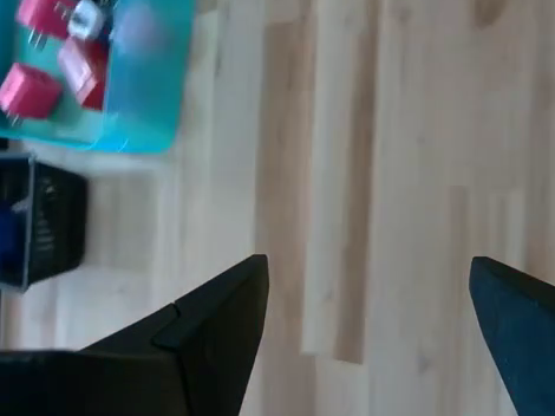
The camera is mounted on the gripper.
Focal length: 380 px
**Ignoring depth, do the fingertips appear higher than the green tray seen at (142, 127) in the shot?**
no

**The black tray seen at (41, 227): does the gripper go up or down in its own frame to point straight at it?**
down

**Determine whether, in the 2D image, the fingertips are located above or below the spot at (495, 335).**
above

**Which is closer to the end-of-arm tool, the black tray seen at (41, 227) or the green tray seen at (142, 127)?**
the green tray

